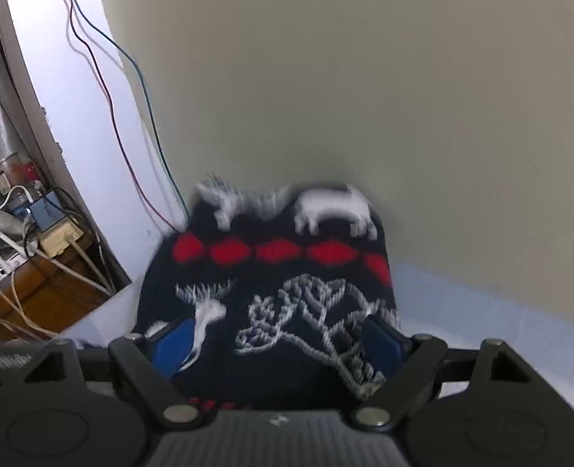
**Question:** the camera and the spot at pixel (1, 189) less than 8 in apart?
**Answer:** nope

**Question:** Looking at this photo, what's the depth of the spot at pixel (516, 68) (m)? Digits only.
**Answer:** 0.111

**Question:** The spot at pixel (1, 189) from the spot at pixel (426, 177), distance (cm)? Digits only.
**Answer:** 65.0

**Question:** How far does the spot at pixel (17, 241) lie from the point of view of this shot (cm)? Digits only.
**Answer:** 38.6

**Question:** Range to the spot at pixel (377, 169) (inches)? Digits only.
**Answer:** 8.1

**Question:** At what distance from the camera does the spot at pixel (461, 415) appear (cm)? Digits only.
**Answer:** 5.1

